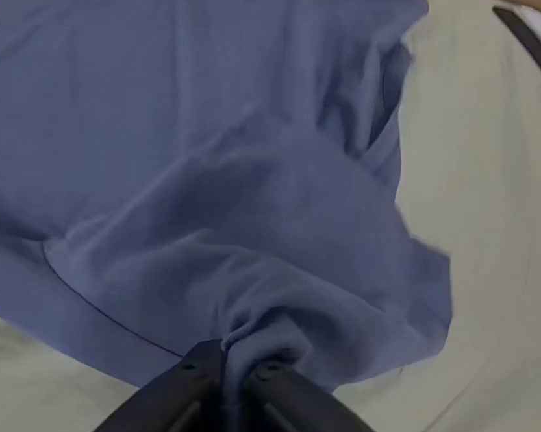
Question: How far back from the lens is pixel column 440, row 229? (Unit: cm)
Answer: 21.0 centimetres

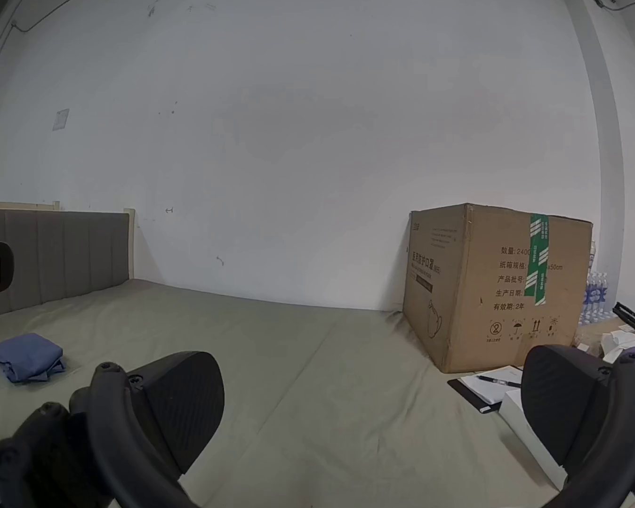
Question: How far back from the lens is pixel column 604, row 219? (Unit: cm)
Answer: 111.2 centimetres

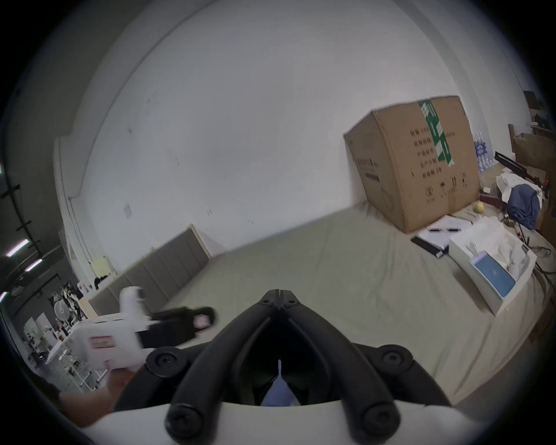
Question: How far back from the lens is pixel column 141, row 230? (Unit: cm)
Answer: 174.9 centimetres

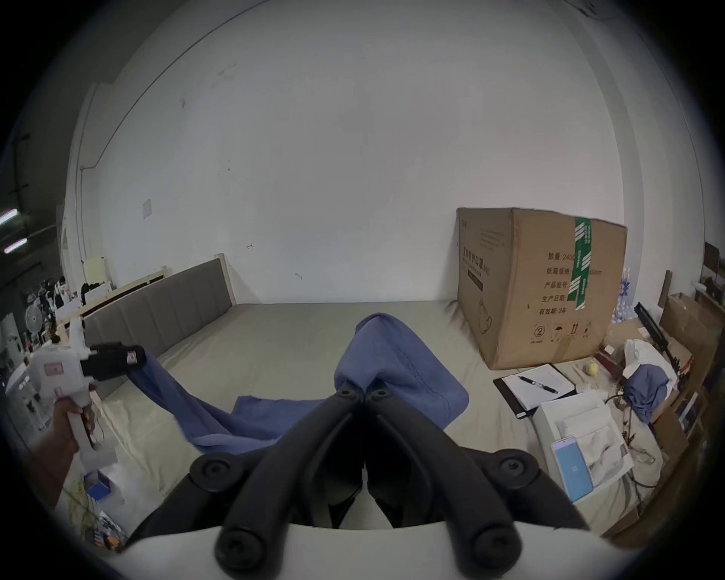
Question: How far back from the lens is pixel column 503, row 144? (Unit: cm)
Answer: 80.7 centimetres

